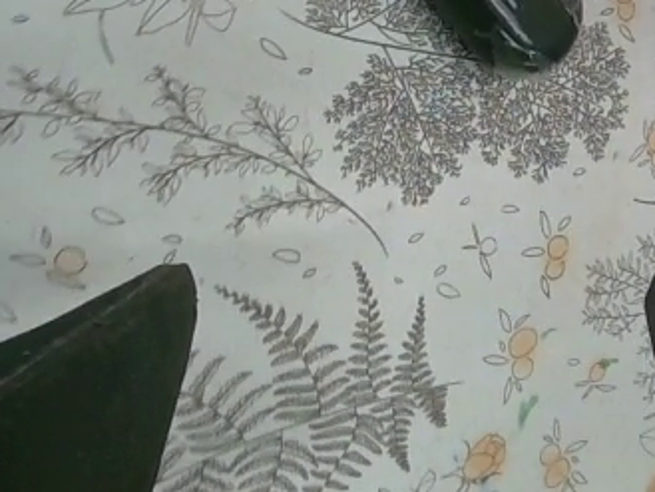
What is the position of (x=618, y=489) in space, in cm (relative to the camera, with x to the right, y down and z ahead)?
(12.1, 10.2, 32.0)

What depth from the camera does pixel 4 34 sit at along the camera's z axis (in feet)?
0.62

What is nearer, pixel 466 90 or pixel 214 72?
pixel 214 72

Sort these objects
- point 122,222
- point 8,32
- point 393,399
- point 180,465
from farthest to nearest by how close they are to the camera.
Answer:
point 393,399 → point 180,465 → point 122,222 → point 8,32

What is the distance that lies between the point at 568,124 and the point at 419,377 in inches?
4.02

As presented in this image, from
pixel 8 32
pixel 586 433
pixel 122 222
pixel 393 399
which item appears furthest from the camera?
pixel 586 433

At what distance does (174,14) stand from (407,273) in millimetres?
106

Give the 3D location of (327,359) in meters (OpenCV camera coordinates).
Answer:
(0.001, 0.035, 0.246)

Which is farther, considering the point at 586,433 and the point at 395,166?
the point at 586,433

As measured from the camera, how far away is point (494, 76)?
249 mm

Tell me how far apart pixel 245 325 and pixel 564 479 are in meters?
0.15

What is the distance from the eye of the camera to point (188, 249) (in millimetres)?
220

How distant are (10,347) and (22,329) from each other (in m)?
0.10

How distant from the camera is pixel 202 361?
22.9 cm

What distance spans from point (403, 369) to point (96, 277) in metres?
0.10

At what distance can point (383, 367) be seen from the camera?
256mm

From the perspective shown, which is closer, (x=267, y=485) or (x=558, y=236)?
(x=267, y=485)

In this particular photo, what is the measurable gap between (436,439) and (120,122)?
0.489 feet

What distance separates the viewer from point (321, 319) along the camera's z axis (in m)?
0.24

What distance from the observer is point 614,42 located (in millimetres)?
267

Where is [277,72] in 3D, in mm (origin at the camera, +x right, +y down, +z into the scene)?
(-14, -48, 219)

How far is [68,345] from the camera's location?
108mm

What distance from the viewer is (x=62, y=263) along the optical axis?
20.7 centimetres
